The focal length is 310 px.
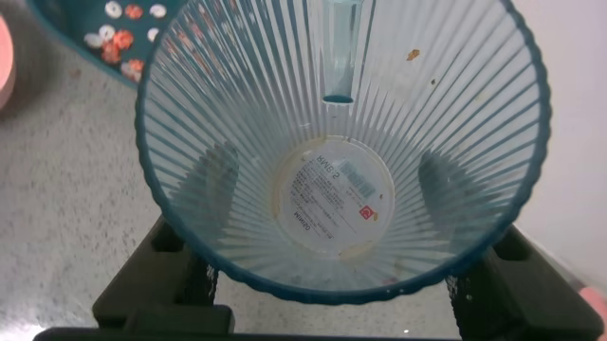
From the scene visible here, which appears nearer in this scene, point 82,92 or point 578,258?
point 82,92

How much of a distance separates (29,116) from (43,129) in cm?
1.7

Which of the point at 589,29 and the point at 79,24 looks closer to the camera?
the point at 79,24

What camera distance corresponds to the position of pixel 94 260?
30.6 centimetres

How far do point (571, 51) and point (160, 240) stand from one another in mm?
600

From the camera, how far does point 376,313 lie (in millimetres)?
457

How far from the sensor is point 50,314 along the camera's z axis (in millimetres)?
282

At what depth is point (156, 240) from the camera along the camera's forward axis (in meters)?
0.08

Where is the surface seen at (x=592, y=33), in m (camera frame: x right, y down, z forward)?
(0.411, -0.198, 0.431)

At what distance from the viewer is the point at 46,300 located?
0.929 ft

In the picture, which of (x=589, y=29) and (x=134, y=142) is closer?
(x=134, y=142)

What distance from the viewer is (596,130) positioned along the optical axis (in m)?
0.48

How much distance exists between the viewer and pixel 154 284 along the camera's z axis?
0.07 m

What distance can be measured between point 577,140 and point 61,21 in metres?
0.71

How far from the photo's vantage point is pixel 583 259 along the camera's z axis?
59.5 centimetres

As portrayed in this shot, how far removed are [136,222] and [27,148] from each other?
122mm

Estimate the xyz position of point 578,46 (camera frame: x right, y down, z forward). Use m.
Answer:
(0.401, -0.184, 0.442)

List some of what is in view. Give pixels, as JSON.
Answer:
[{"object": "cup", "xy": [342, 142]}]
